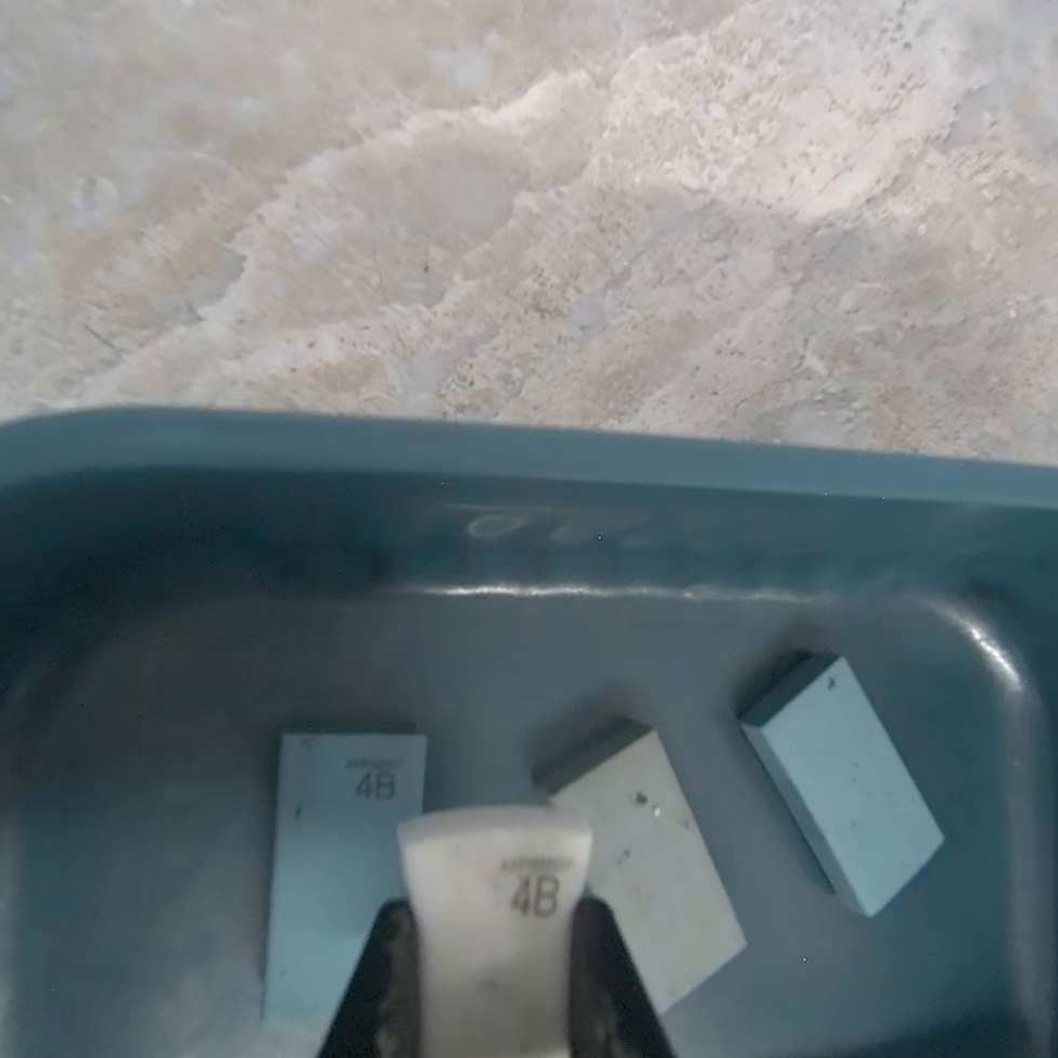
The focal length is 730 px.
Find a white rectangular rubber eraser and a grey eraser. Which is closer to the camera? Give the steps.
White rectangular rubber eraser: at (489, 856), depth ≈ 9.0 cm
Grey eraser: at (659, 879), depth ≈ 13.7 cm
Comparison: 9.0 < 13.7
Closer to the camera: white rectangular rubber eraser
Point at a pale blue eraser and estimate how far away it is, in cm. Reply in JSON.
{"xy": [342, 845], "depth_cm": 12.2}
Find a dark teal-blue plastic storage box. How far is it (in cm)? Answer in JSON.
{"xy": [484, 451], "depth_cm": 7.7}
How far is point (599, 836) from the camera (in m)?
0.134
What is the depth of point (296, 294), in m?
0.138
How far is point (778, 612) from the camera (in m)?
0.157
